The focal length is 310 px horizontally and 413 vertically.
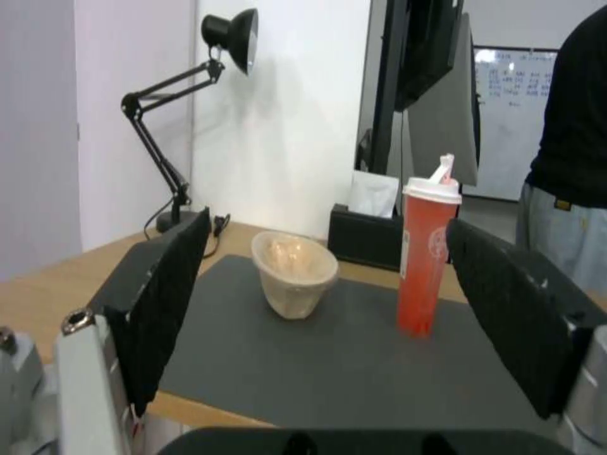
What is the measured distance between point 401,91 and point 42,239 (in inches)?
47.96

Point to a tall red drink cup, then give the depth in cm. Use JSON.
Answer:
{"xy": [426, 253], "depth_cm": 46.5}

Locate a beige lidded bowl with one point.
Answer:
(295, 272)

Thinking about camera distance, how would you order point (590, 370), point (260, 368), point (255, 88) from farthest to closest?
point (255, 88) → point (260, 368) → point (590, 370)

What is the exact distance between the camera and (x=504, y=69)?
247.1 cm

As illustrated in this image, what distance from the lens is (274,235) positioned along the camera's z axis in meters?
0.614

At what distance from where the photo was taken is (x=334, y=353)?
0.429 m

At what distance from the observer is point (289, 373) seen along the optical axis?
1.254 feet

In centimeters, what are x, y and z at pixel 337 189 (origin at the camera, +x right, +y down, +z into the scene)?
(10.9, -8.4, 93.1)

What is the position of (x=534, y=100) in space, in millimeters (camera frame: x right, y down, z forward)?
(1901, -771, 2458)

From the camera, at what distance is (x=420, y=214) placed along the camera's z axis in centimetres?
46.2

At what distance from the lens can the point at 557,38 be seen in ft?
8.120

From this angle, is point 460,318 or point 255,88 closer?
point 460,318

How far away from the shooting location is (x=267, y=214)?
38.63 inches

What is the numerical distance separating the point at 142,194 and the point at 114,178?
4.31 inches

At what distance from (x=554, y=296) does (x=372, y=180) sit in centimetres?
76.2

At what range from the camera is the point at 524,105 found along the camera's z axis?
8.128 ft

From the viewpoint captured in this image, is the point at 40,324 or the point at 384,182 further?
the point at 384,182

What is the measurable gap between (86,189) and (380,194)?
99.2cm
